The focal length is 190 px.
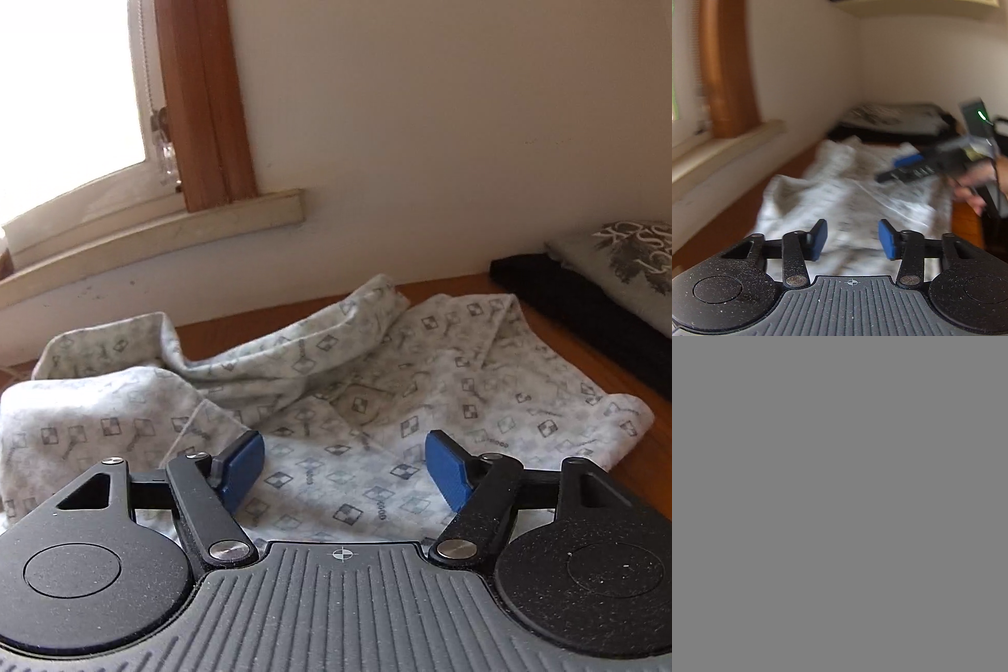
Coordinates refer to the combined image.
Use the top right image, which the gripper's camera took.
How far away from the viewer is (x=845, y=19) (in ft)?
1.921

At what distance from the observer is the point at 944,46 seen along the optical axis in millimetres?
578

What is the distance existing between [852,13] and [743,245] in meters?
0.828

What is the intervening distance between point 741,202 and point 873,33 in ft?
2.625

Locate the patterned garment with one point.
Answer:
(848,191)

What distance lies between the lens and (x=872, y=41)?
700 millimetres

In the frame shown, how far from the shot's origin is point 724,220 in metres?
0.298

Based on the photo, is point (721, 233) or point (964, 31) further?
point (964, 31)

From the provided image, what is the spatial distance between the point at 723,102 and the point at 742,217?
8.27 inches

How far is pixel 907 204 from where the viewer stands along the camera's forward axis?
246 millimetres

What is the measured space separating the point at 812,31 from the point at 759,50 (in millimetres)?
214

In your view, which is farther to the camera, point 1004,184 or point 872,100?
point 872,100

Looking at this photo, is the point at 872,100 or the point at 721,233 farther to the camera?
the point at 872,100

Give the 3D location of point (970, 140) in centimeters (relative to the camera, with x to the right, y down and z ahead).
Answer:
(15.8, -3.6, 19.5)

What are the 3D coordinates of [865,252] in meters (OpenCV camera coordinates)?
(0.027, 0.093, 0.199)

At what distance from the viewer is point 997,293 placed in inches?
1.48

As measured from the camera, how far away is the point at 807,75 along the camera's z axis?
0.488m

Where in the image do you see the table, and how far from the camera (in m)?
(965, 219), 0.233 m

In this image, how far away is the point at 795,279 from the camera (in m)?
0.061
